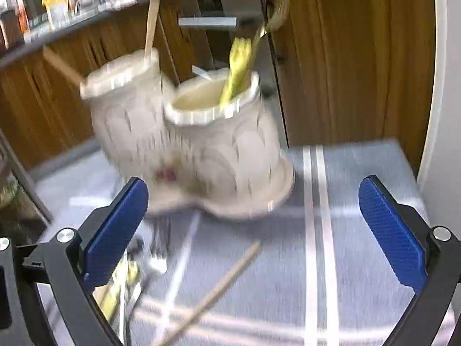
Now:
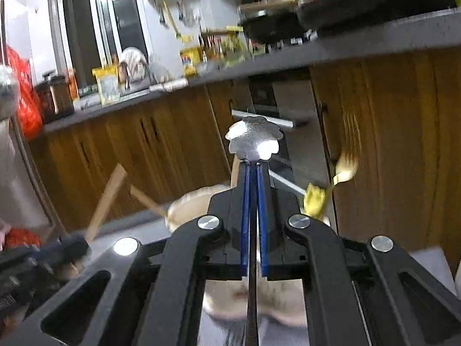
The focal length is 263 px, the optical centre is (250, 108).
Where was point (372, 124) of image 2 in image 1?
[318, 15]
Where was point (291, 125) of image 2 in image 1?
[235, 22]
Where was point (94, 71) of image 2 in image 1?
[44, 1]
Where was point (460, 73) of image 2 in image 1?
out of view
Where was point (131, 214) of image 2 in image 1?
[85, 141]
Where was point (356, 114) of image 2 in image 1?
[302, 6]
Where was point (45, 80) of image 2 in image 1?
out of view
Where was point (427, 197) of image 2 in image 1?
[379, 94]
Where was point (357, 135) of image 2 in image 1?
[303, 29]
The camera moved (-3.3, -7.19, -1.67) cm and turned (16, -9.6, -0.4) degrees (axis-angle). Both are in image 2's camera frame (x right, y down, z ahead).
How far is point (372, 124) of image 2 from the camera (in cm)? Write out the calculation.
In image 1: (318, 15)
Lens distortion: too large to triangulate
Estimated depth ≈ 45.9 cm
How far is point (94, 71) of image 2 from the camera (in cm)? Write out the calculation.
In image 1: (44, 1)
Lens distortion: too large to triangulate
Estimated depth ≈ 176.0 cm
